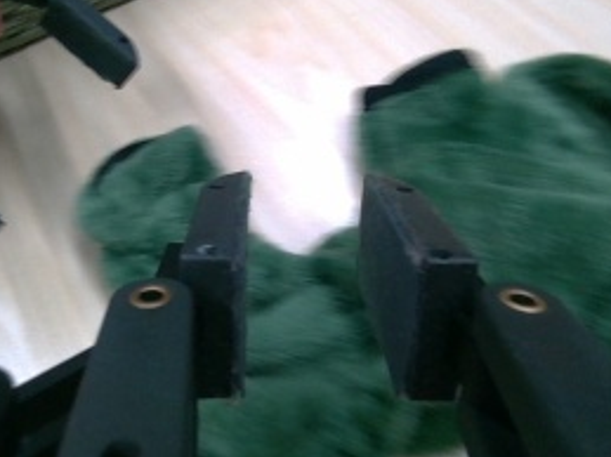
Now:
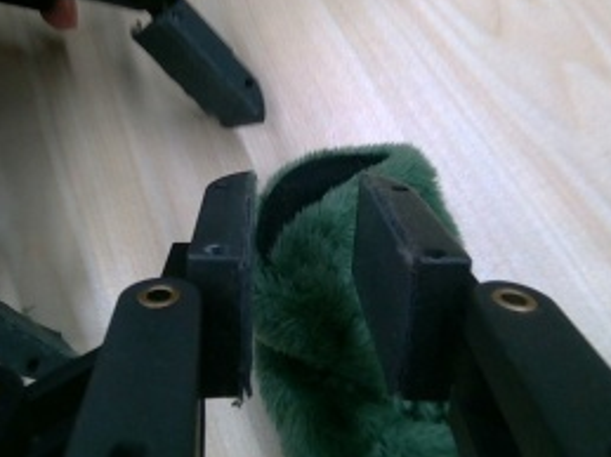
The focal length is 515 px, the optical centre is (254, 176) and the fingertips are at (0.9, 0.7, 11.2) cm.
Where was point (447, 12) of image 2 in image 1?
[228, 47]
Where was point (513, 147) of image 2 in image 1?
[268, 120]
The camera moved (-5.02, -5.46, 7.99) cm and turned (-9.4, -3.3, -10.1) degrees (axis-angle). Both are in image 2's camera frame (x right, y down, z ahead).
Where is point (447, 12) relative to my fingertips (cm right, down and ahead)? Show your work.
Same point in image 1: (228, 47)
Lens distortion: small
Without the rotation = (228, 47) rotated by (9.4, 3.3, 10.1) degrees = (289, -47)
Shift in x = 289 - 447 = -158 px
Pixels from centre = 289 - 254 = 35 px
Depth = (focal length × move right - pixels from centre × move ahead) / shift = (515 × (-5.02) - 35 × 7.99) / (-158) = (-2585.3 - 279.65) / (-158) = -2864.95 / (-158) = 18.1 cm
Right of the camera = (x - centre x) × depth / focal length = (447 - 254) × 18.1 / 515 = 6.8 cm
Down from the camera = (y - centre y) × depth / focal length = (12 - 176) × 18.1 / 515 = -5.8 cm
Offset = (right, down, depth) - fingertips = (6.8, -5.8, 18.1) - (0.9, 0.7, 11.2) = (5.9, -6.5, 6.9) cm
If I closed now, would that point be between the fingertips? no
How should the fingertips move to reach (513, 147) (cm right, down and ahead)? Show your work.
Same point in image 1: (268, 120)
Lens distortion: small
Without the rotation = (268, 120) rotated by (9.4, 3.3, 10.1) degrees = (316, 38)
Shift in x = 316 - 513 = -197 px
Pixels from centre = 316 - 254 = 62 px
Depth = (focal length × move right - pixels from centre × move ahead) / shift = (515 × (-5.02) - 62 × 7.99) / (-197) = (-2585.3 - 495.38) / (-197) = -3080.68 / (-197) = 15.6 cm
Right of the camera = (x - centre x) × depth / focal length = (513 - 254) × 15.6 / 515 = 7.8 cm
Down from the camera = (y - centre y) × depth / focal length = (147 - 176) × 15.6 / 515 = -0.9 cm
Offset = (right, down, depth) - fingertips = (7.8, -0.9, 15.6) - (0.9, 0.7, 11.2) = (6.9, -1.6, 4.4) cm
If I closed now, would that point be between the fingertips? no
